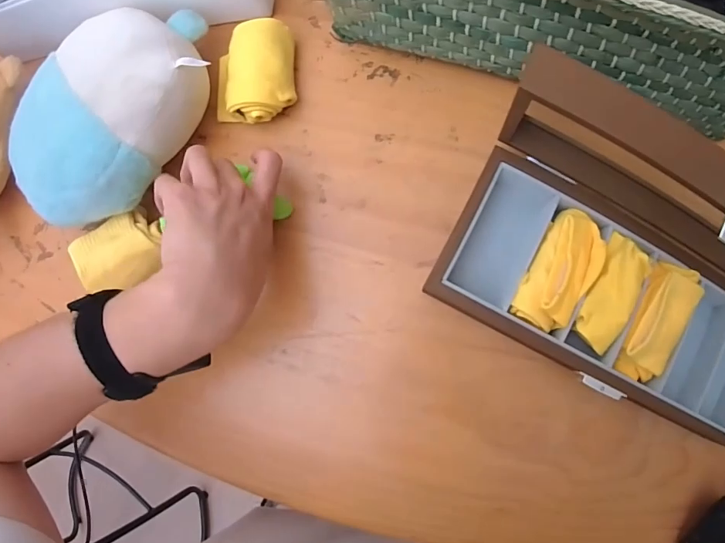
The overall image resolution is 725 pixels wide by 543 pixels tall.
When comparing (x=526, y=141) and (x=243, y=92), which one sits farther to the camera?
(x=243, y=92)

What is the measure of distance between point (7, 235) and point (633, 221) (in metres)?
0.625

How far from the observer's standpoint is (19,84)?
1.285 feet

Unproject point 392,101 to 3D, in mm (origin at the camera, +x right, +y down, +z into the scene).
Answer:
(27, -148, 396)

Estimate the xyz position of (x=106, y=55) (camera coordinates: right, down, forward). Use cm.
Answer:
(-20.8, -17.1, 31.4)

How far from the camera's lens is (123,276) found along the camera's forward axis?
1.190 feet

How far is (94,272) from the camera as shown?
0.357 metres

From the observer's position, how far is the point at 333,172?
392 millimetres

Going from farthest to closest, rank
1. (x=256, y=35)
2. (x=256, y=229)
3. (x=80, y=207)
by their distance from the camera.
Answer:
(x=256, y=35) → (x=80, y=207) → (x=256, y=229)

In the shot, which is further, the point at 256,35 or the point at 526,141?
the point at 256,35

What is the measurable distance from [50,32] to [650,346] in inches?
24.04

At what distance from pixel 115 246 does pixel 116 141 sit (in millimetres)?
89

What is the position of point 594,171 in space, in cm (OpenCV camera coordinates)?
(17.3, -7.0, 31.5)

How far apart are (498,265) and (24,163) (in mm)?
425

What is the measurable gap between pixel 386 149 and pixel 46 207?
0.998ft

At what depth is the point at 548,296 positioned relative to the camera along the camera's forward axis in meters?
0.310

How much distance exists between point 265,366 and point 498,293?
201 millimetres

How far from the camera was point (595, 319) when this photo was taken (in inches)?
12.42

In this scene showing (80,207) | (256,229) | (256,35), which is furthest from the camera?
(256,35)

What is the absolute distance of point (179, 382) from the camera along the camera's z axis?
397mm

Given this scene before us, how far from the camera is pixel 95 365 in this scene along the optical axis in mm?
246

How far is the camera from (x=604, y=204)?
32.3 centimetres
